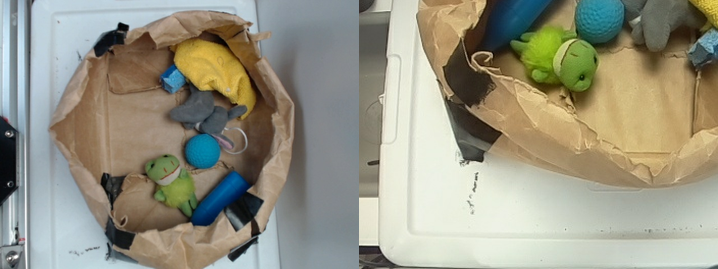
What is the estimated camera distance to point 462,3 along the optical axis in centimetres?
21.2

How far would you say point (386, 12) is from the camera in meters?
0.350

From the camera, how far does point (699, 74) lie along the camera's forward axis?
283 millimetres

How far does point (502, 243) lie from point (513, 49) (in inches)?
6.50

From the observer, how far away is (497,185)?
28.9cm

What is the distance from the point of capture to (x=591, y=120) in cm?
28.9

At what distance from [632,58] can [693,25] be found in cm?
5.4

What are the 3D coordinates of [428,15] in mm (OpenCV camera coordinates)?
(-65, -71, 209)

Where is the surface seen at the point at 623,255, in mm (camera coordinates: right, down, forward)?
(70, 99, 267)

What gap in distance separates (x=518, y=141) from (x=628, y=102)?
5.40 inches

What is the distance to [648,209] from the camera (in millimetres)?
273

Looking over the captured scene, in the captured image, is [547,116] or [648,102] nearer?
[547,116]

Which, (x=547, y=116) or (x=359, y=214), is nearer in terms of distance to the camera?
(x=547, y=116)

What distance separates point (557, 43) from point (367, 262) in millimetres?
255

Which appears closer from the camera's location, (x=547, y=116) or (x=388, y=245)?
(x=547, y=116)

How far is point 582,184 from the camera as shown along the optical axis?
28.2cm

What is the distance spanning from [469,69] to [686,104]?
0.193 m

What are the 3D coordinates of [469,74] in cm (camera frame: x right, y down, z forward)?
(-3.6, -3.1, 18.1)

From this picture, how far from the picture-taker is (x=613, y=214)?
27.5cm

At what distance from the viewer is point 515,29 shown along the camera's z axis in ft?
0.968

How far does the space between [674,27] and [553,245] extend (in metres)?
0.200
